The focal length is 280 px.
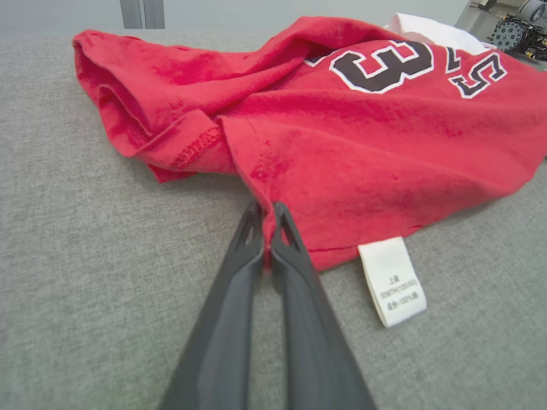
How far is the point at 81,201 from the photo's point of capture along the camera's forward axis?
11.2cm

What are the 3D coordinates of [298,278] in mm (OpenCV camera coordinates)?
(6, 19, 72)

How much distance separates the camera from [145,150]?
0.366 ft

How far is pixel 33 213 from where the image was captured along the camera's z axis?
10.4 cm

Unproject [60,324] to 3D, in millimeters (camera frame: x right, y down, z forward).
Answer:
(-69, 39, 85)

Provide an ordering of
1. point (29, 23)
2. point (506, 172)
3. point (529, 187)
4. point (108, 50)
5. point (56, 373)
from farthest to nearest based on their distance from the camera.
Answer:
point (29, 23) → point (529, 187) → point (506, 172) → point (108, 50) → point (56, 373)

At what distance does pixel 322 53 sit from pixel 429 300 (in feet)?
0.54

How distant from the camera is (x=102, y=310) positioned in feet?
0.30

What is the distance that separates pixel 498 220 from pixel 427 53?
122 millimetres

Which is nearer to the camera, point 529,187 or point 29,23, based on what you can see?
point 529,187

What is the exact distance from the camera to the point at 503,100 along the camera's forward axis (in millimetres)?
198

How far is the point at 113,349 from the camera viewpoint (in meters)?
0.09

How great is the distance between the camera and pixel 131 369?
3.28 inches

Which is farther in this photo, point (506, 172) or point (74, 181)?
point (506, 172)

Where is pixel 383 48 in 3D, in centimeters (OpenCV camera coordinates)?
(7.4, -10.6, 18.8)

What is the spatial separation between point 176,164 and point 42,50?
183 millimetres

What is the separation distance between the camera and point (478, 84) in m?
0.20

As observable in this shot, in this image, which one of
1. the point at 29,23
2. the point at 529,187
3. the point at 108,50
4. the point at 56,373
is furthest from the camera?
the point at 29,23

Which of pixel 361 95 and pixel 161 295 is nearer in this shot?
pixel 161 295

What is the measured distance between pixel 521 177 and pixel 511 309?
88 millimetres

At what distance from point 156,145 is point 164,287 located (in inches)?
2.25

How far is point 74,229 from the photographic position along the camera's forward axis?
0.10m

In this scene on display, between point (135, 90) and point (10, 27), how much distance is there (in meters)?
0.54
